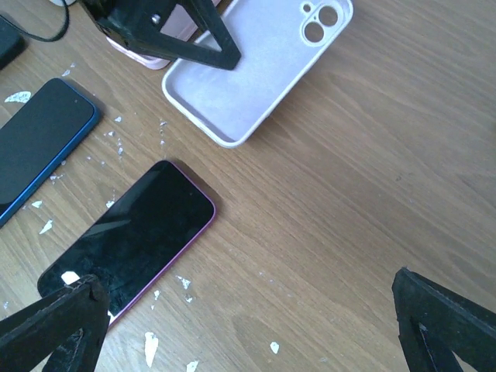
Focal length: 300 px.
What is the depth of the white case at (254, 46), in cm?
22.3
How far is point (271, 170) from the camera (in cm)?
25.2
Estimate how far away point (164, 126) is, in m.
0.27
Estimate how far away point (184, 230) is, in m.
0.23
